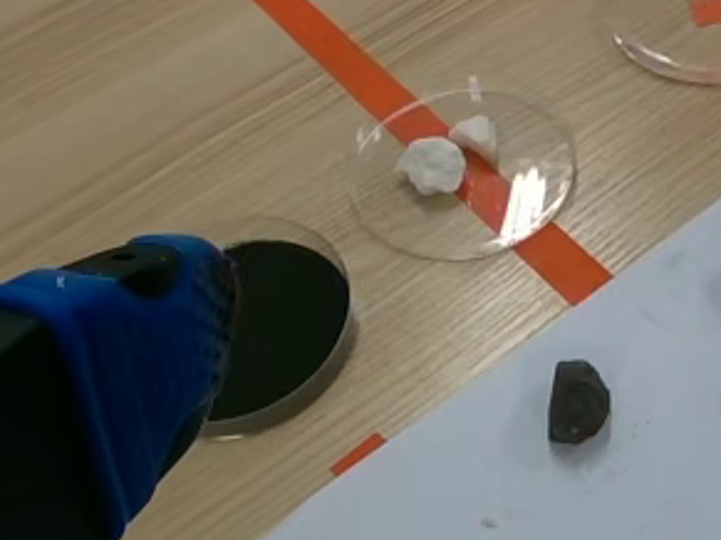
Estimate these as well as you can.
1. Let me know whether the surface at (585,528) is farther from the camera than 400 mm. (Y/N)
N
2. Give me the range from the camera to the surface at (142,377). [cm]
10.3 cm
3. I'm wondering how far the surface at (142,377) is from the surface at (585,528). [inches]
9.0 in
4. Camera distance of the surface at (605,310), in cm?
34.5 cm
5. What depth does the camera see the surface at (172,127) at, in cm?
44.6 cm
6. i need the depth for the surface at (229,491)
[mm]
336 mm
